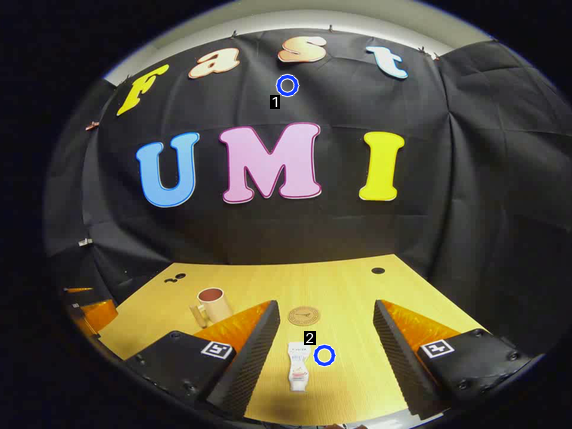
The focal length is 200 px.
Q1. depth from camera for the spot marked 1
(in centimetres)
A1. 56.2

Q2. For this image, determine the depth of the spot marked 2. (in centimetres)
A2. 29.1

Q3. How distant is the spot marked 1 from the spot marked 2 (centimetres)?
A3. 92.2

